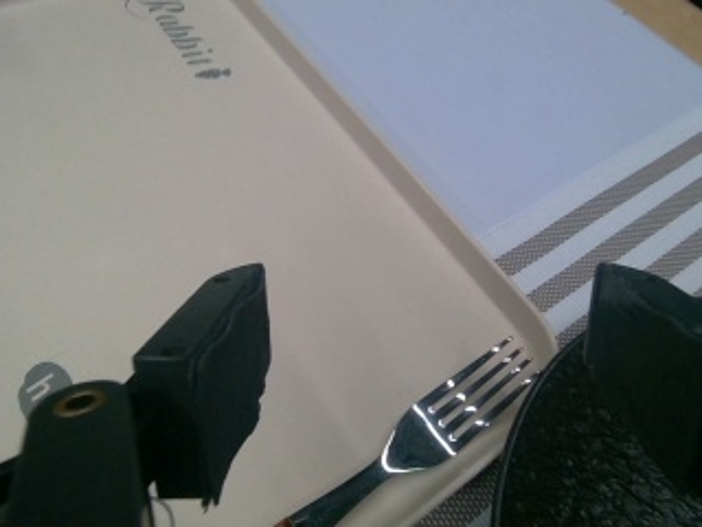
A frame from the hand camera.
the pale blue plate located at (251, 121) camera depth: no pale blue plate in view
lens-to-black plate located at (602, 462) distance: 169mm
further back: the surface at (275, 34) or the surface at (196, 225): the surface at (275, 34)
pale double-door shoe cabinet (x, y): can't see any pale double-door shoe cabinet
